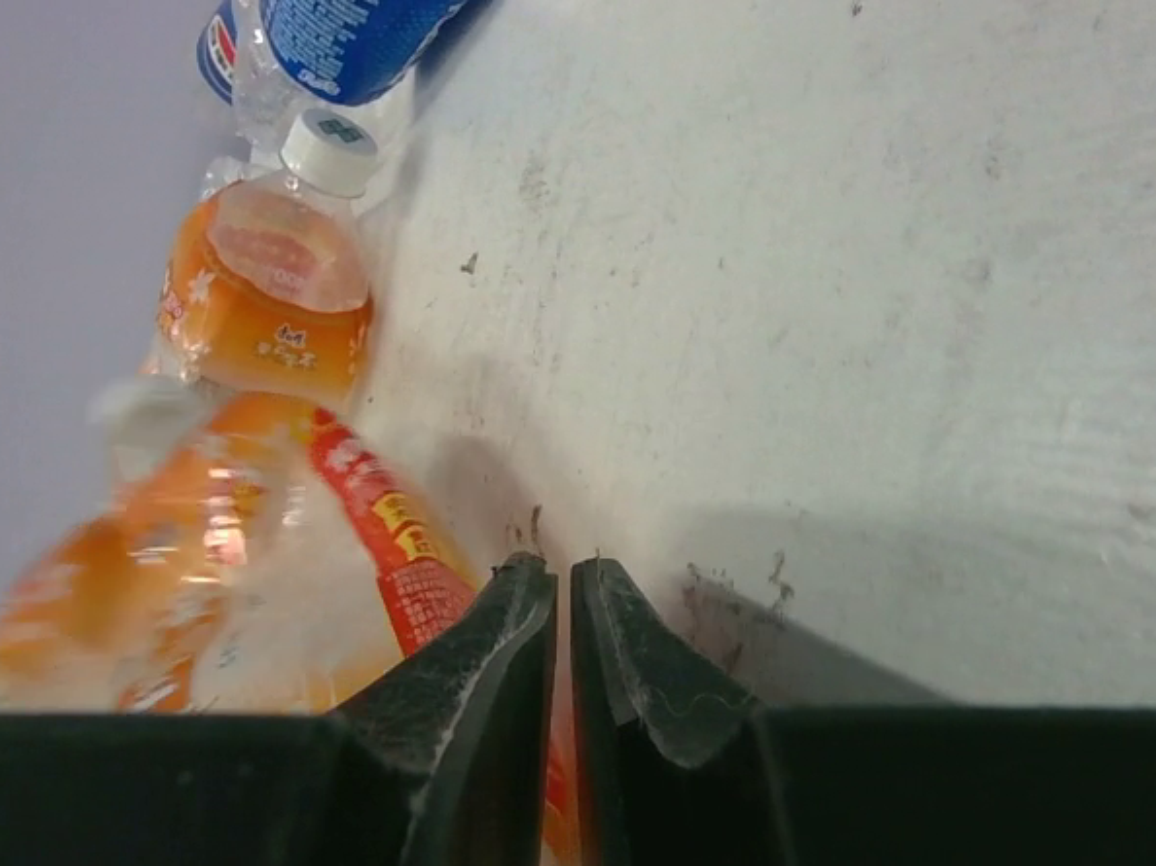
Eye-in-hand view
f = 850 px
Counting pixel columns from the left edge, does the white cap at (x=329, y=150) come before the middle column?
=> yes
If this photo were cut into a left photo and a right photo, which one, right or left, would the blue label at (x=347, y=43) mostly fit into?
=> left
